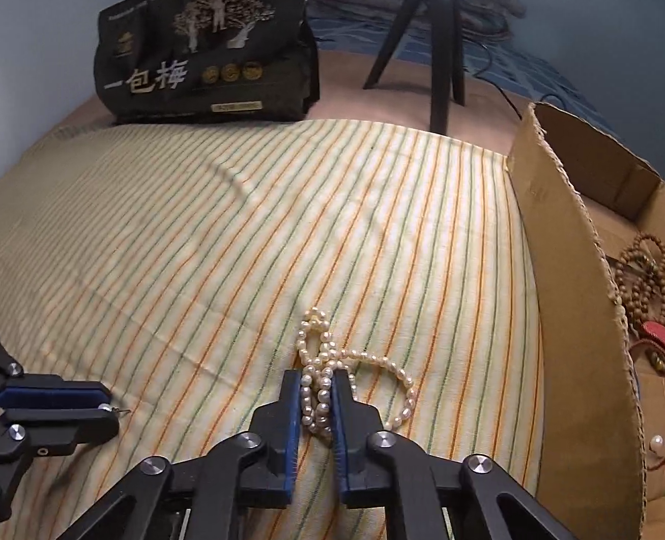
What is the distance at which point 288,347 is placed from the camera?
0.12 meters

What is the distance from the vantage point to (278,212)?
0.570ft

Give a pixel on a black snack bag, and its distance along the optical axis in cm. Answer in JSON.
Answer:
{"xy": [205, 68], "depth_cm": 21.2}

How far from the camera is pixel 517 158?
0.603 ft

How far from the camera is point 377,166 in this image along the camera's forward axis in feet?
0.67

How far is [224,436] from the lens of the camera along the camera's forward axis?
0.10m

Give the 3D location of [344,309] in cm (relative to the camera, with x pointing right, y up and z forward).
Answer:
(0.5, -1.7, 13.6)

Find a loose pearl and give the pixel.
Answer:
(656, 442)

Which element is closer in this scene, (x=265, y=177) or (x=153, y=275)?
(x=153, y=275)

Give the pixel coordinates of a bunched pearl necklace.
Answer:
(322,363)

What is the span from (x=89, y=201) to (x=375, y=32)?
2.428 ft

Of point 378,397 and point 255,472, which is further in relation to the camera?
point 378,397

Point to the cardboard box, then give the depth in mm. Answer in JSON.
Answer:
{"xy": [571, 287], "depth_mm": 103}

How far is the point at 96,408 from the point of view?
0.306ft

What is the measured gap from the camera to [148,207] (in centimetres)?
18.0

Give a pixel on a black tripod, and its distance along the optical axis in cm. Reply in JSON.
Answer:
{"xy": [439, 53], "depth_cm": 21.4}

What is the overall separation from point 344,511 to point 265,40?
294 mm

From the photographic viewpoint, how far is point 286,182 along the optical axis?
0.19 meters

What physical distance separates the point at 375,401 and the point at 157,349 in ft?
0.32

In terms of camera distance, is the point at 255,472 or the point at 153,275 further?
the point at 153,275

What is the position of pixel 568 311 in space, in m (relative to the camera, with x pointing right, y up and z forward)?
(0.100, -0.015, 0.103)

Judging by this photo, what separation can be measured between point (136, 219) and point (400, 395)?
0.18 m
